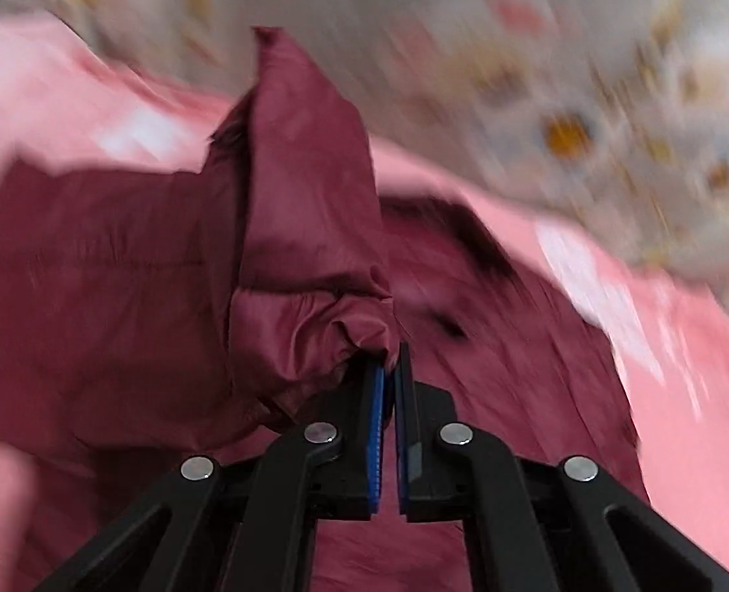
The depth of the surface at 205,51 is 360 mm.
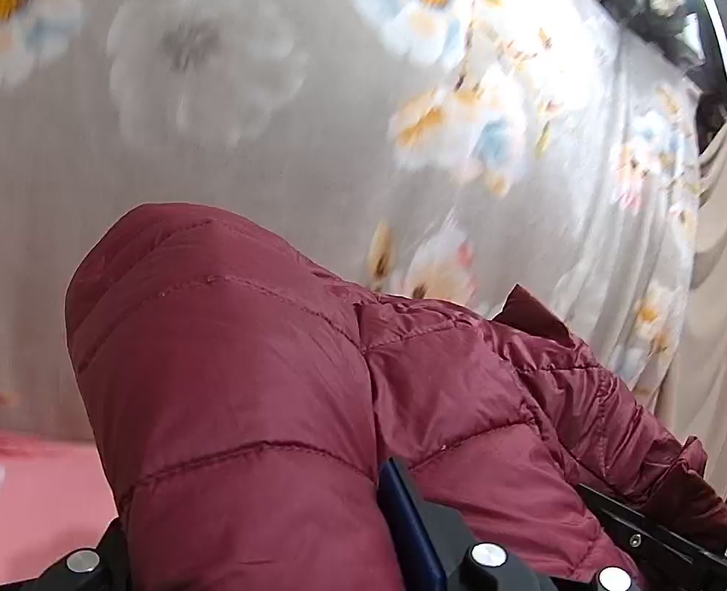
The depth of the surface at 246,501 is 66 mm.
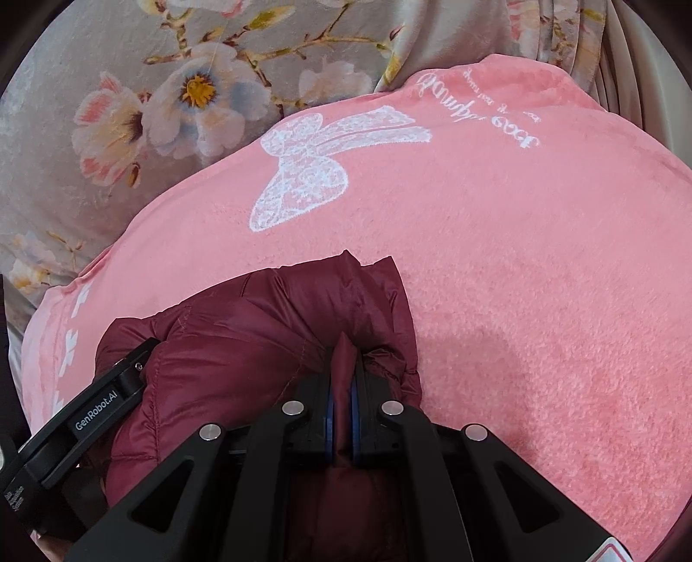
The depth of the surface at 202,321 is 124 mm.
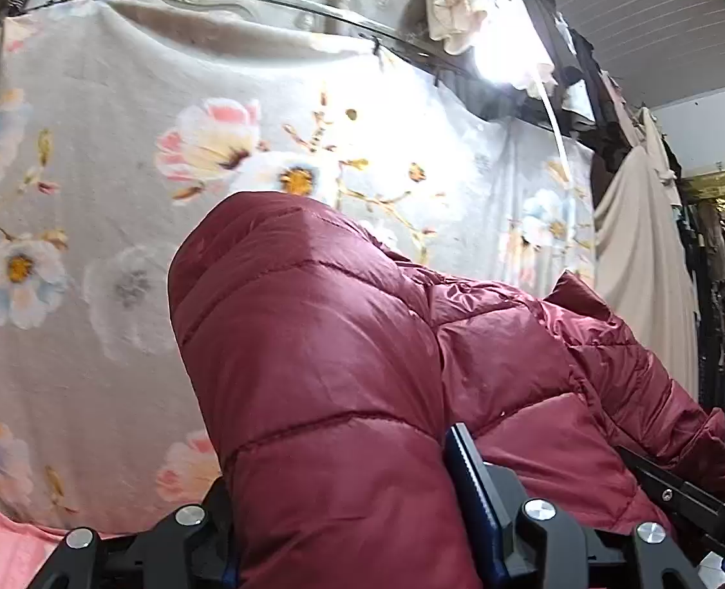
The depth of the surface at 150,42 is 554 mm.
